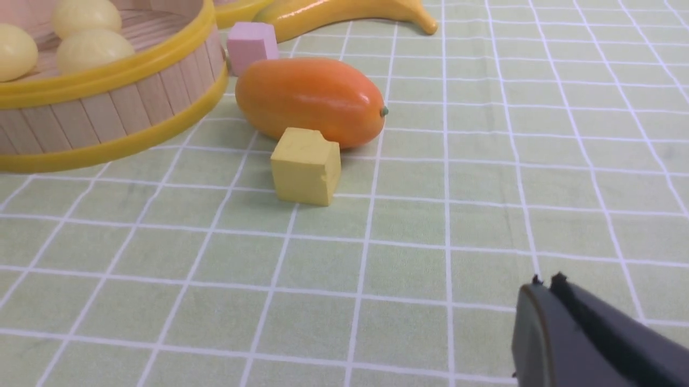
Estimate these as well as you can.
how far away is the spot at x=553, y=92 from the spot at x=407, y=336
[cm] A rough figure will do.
26

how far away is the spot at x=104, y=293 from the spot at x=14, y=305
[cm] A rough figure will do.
5

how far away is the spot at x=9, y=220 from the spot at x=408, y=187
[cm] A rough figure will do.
26

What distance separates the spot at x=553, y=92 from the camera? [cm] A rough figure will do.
40

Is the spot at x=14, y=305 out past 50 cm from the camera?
nope

